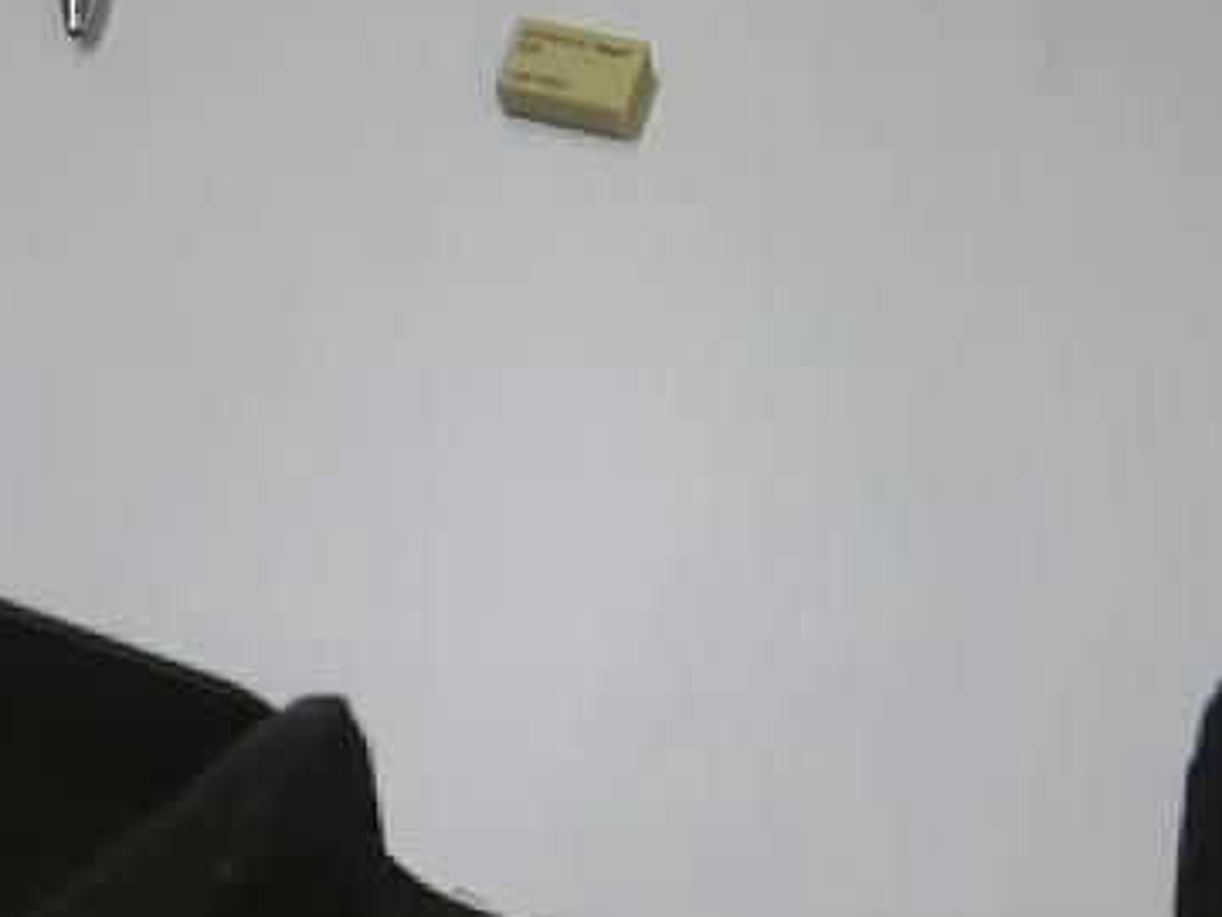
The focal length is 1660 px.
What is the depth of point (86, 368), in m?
0.362
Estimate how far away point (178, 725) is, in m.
1.083
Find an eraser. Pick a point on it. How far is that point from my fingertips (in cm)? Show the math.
Where the fingertips would meet: pixel (791, 819), depth ~ 12.1 cm
Eraser: pixel (578, 79), depth ~ 38.3 cm
Ahead = object depth - fingertip depth = 38.3 - 12.1 = 26.2 cm
Right of the fingertips ~ -5.1 cm
Down from the fingertips ~ -11.5 cm
Distance = sqrt(ahead**2 + right**2 + down**2) = sqrt(26.2**2 + (-5.1)**2 + (-11.5)**2) = 29.1 cm
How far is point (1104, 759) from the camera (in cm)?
32.6
